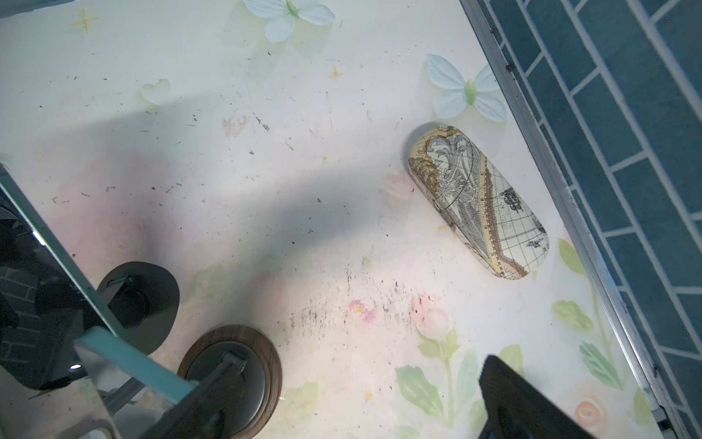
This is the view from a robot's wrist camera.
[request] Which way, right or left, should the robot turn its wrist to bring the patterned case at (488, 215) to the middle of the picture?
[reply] right
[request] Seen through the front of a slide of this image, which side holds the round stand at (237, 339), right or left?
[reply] left
